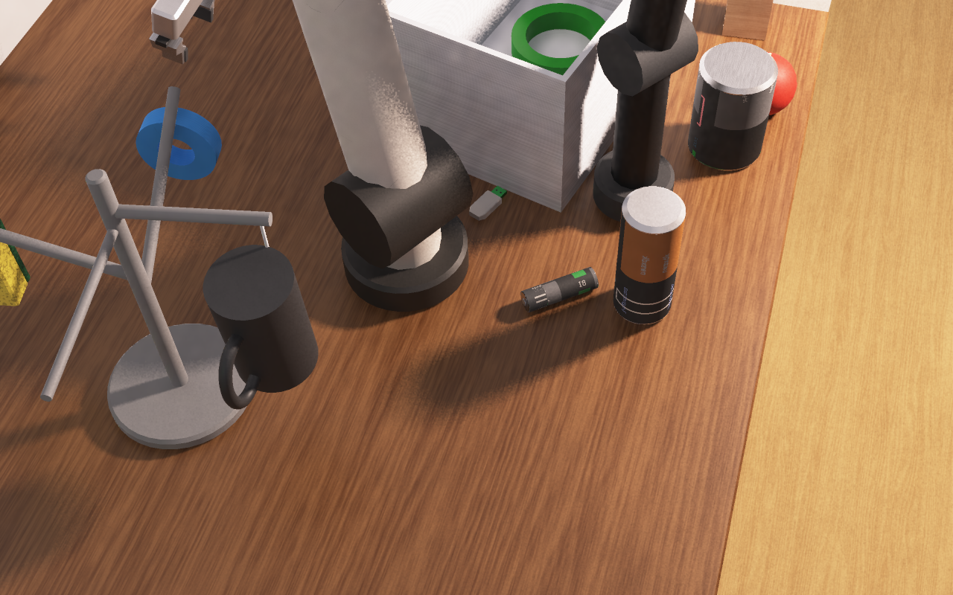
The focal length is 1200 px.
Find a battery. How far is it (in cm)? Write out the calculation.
Position in the image: (559, 289)
Opposite edges: (523, 302), (596, 276)
Size in pixels = √((596 - 523)² + (302 - 276)²) = 77 px
Physical size ≈ 7.3 cm
Distance from the camera = focal length × physical size / size in pixels = 1200 × 7.3 / 77 = 113.8 cm
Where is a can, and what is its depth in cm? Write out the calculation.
Position in the image: (648, 253)
Opposite edges: (618, 252), (678, 258)
Size in pixels = √((678 - 618)² + (258 - 252)²) = 60 px
Physical size ≈ 5.1 cm
Distance from the camera = focal length × physical size / size in pixels = 1200 × 5.1 / 60 = 102.0 cm
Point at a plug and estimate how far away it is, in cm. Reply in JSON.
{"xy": [487, 203], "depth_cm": 117.1}
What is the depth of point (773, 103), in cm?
120.8
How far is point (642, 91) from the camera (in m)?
1.04
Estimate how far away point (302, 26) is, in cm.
93.1
